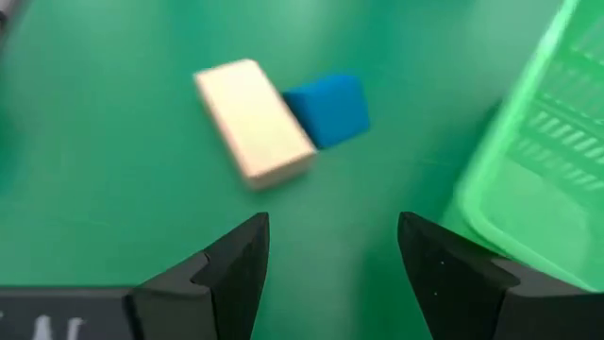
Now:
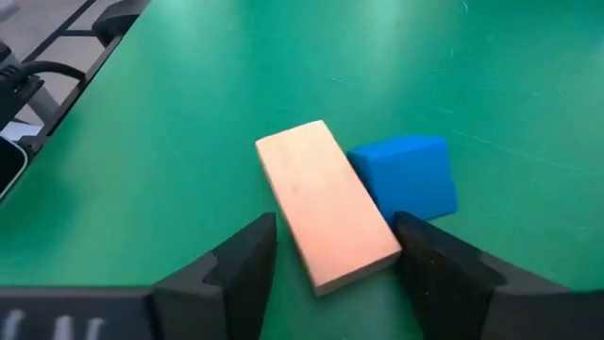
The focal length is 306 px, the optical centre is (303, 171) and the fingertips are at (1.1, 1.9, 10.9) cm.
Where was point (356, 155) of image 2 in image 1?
[289, 93]
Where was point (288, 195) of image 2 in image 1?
[227, 111]
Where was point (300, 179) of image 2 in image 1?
[237, 100]
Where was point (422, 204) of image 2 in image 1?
[343, 127]
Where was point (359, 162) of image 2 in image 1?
[291, 99]
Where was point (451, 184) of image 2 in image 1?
[365, 110]
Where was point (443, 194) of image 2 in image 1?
[358, 118]
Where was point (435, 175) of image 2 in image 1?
[352, 103]
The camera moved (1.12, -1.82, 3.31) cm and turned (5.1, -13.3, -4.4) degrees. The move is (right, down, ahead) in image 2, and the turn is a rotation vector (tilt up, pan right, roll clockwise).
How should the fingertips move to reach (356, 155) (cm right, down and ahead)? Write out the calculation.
Match in image 1: (289, 93)
Lens distortion: small
Corrected for the turn = (289, 93) rotated by (-5.1, 13.3, 4.4) degrees = (365, 122)
Disparity in y = 122 - 155 = -33 px
Pixels from centre = 122 - 171 = -49 px
Depth = (focal length × move down - pixels from centre × move ahead) / disparity = (306 × (-1.82) - (-49) × 3.31) / (-33) = (-556.92 - (-162.19)) / (-33) = -394.73 / (-33) = 12.0 cm
Right of the camera = (x - centre x) × depth / focal length = (356 - 303) × 12.0 / 306 = 2.1 cm
Down from the camera = (y - centre y) × depth / focal length = (155 - 171) × 12.0 / 306 = -0.6 cm
Offset = (right, down, depth) - fingertips = (2.1, -0.6, 12.0) - (1.1, 1.9, 10.9) = (1.0, -2.5, 1.1) cm
Between the fingers? no
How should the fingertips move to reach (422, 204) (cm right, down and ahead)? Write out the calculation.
Match in image 1: (343, 127)
Lens distortion: small
Corrected for the turn = (343, 127) rotated by (-5.1, 13.3, 4.4) degrees = (421, 159)
Disparity in y = 159 - 204 = -45 px
Pixels from centre = 159 - 171 = -12 px
Depth = (focal length × move down - pixels from centre × move ahead) / disparity = (306 × (-1.82) - (-12) × 3.31) / (-45) = (-556.92 - (-39.72)) / (-45) = -517.2 / (-45) = 11.5 cm
Right of the camera = (x - centre x) × depth / focal length = (422 - 303) × 11.5 / 306 = 4.5 cm
Down from the camera = (y - centre y) × depth / focal length = (204 - 171) × 11.5 / 306 = 1.2 cm
Offset = (right, down, depth) - fingertips = (4.5, 1.2, 11.5) - (1.1, 1.9, 10.9) = (3.4, -0.7, 0.6) cm
Between the fingers? maybe
